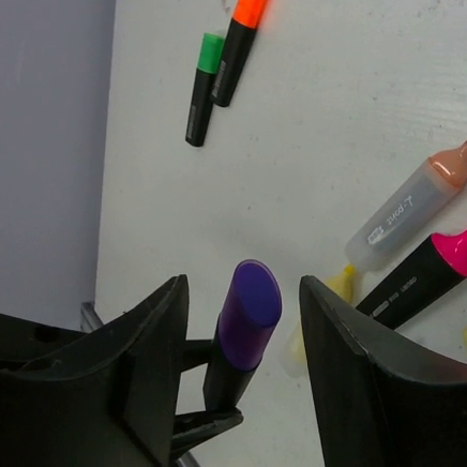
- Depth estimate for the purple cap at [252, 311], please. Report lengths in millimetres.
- 132 millimetres.
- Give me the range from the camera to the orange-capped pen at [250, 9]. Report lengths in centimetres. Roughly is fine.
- 33 centimetres.
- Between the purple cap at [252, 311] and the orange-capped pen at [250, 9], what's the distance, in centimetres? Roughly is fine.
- 28 centimetres.
